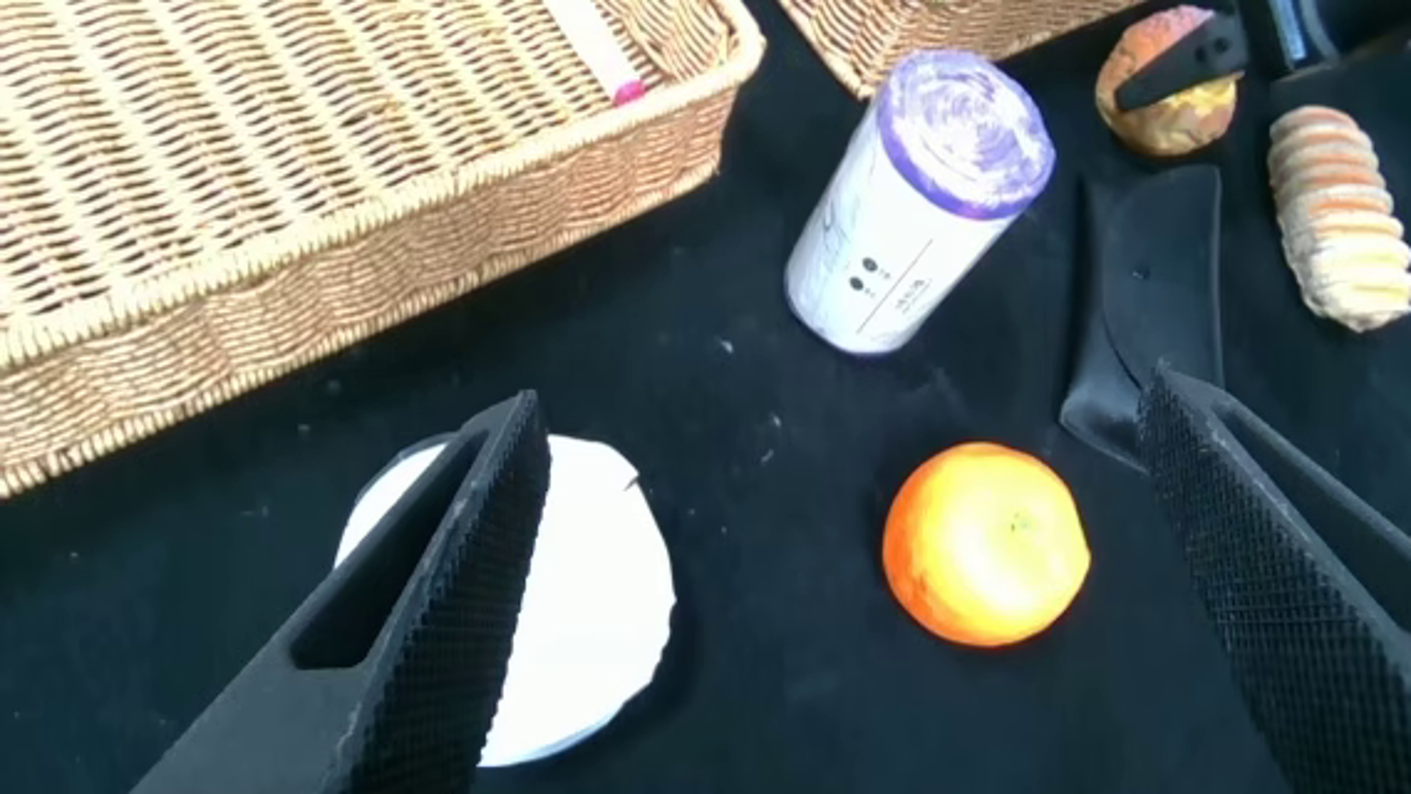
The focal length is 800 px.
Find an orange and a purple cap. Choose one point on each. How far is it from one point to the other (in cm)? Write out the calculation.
Orange: at (983, 539), depth ≈ 28.0 cm
Purple cap: at (968, 142), depth ≈ 25.8 cm
Gap in the image plane ≈ 13.1 cm
Depth gap = 28.0 - 25.8 = 2.2 cm
Total distance = √(gap in the image plane² + depth gap²) = √(13.1² + 2.2²) = 13.3 cm
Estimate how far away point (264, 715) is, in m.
0.070
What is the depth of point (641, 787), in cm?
26.0
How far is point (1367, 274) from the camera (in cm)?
43.2
